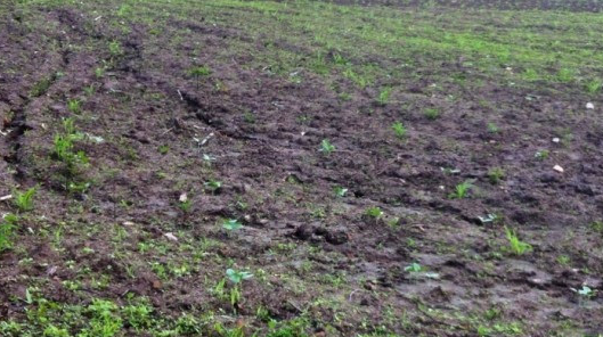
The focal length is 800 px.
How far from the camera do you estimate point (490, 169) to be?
560cm

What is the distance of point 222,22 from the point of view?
11037 mm

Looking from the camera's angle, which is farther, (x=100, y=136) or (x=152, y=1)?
(x=152, y=1)

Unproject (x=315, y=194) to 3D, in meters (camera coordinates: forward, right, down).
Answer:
(5.02, 0.09, 0.16)

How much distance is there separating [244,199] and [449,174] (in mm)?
1530

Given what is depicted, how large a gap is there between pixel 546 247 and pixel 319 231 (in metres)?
1.24

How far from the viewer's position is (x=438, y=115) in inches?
272

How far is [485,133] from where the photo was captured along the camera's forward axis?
6451 millimetres

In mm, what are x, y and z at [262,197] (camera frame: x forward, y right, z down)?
(4843, -230, 174)

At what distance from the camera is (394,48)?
10218 mm

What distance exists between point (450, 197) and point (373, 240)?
3.12 ft

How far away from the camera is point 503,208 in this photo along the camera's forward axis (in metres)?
4.91

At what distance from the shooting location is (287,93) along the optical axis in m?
7.42

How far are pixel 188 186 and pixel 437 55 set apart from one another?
5722 mm

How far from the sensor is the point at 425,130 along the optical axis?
21.4 ft

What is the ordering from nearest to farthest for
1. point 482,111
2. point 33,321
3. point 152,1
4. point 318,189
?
point 33,321 < point 318,189 < point 482,111 < point 152,1

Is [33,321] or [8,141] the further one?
[8,141]

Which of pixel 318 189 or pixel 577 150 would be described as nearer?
pixel 318 189

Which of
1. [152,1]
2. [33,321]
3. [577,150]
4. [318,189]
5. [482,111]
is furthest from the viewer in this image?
[152,1]

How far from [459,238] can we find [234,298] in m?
1.55

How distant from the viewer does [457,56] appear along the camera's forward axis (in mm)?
9893

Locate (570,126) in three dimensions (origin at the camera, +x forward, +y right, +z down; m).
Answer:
(6.73, 2.30, -0.36)

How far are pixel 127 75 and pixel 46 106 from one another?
142cm
